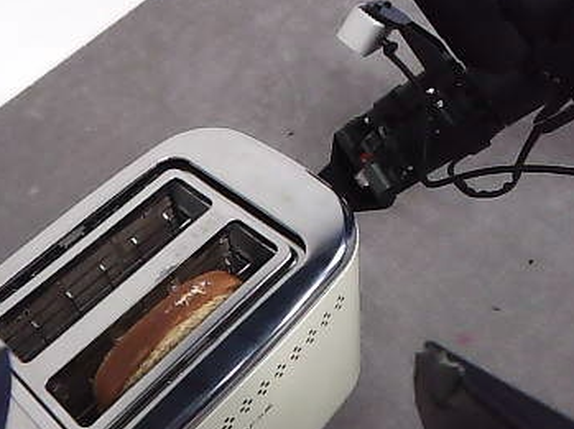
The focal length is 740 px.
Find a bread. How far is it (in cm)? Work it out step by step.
Location: (193, 299)
Edge pixels: (94, 391), (223, 271)
Span in the image = √((223 − 94)² + (391 − 271)²) = 176 px
Actual span ≈ 9.6 cm
Depth = focal length × actual span / span in the image = 740 × 9.6 / 176 = 40.4 cm
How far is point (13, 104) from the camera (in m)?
0.809
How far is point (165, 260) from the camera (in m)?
0.418
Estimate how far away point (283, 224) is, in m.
0.420
